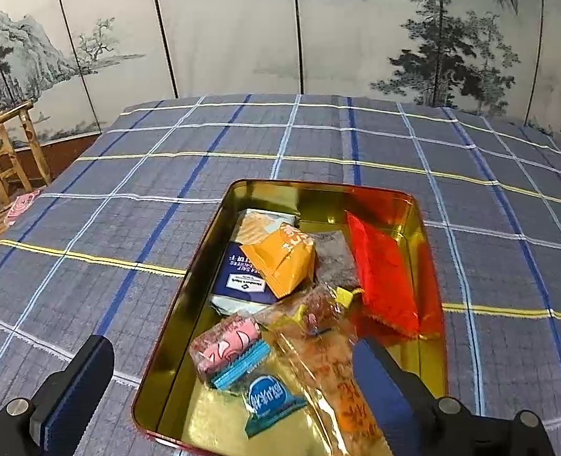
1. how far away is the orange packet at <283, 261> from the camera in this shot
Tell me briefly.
Roughly 0.236 meters from the viewpoint.
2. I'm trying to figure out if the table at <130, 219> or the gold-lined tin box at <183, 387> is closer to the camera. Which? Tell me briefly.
The gold-lined tin box.
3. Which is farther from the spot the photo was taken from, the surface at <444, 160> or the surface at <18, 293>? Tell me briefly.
The surface at <444, 160> is more distant.
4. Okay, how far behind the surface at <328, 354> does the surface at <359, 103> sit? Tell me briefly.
0.414 meters farther.
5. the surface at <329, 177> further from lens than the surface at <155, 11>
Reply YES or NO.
NO.
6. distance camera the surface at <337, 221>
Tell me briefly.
I'd say 0.320 meters.
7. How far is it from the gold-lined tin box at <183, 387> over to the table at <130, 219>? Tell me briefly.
Close to 0.218 meters.
